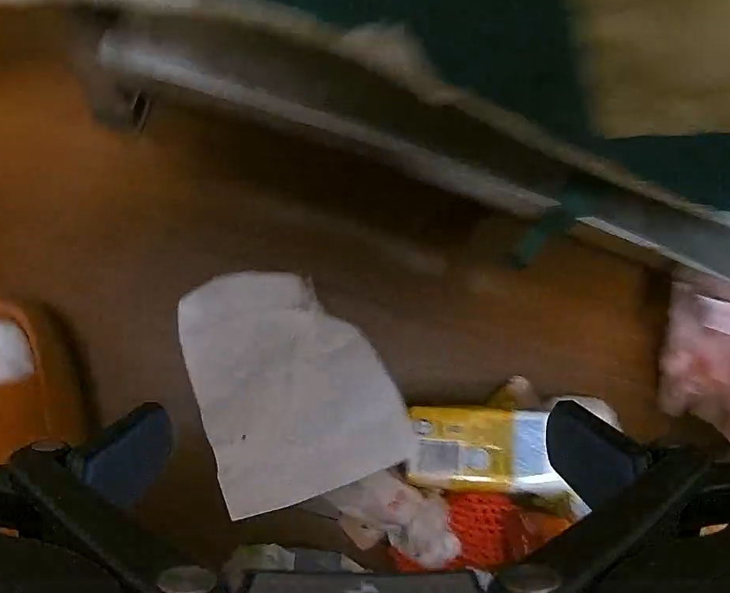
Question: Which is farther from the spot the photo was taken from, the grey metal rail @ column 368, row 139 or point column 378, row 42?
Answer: The grey metal rail @ column 368, row 139 is further.

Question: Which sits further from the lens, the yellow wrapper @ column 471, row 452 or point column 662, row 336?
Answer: It would be point column 662, row 336.

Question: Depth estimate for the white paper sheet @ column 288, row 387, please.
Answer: I'd estimate 347 millimetres.

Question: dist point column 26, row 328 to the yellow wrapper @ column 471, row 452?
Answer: Approximately 272 millimetres.

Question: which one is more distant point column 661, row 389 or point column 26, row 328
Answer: That's point column 661, row 389.

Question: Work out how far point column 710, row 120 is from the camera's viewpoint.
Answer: 133 millimetres.

